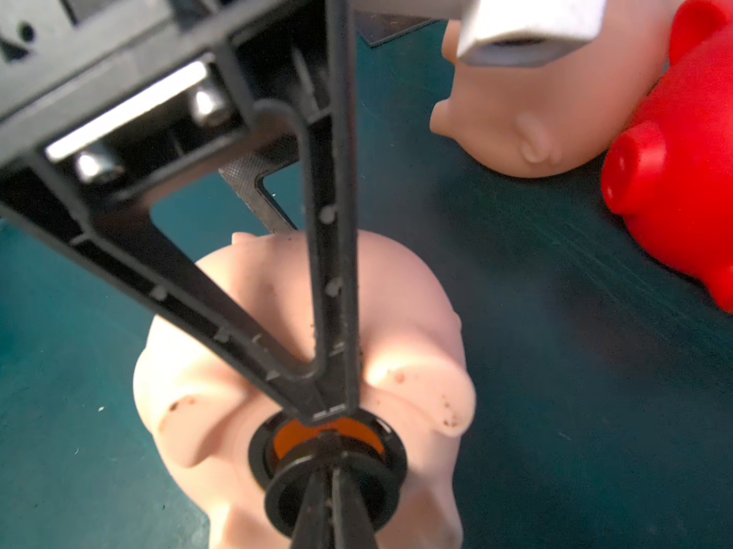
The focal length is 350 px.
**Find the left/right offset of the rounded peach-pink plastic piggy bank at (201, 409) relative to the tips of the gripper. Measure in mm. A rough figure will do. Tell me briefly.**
Around 32 mm left.

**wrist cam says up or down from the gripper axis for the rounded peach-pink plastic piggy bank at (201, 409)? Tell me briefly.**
Move up in the image.

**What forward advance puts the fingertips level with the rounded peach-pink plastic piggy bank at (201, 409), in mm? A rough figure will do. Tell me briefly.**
5 mm from the fingertips.

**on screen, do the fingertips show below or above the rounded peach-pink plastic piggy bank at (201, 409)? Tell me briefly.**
In the photo, the fingertips are below the rounded peach-pink plastic piggy bank at (201, 409).

